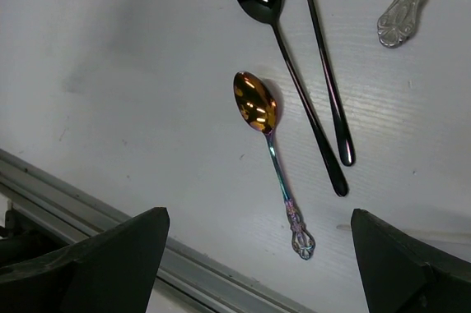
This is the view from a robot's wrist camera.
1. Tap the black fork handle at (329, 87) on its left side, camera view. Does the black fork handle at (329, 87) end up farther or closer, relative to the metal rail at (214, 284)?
Farther.
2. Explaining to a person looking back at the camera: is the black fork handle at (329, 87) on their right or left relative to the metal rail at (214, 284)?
Left.
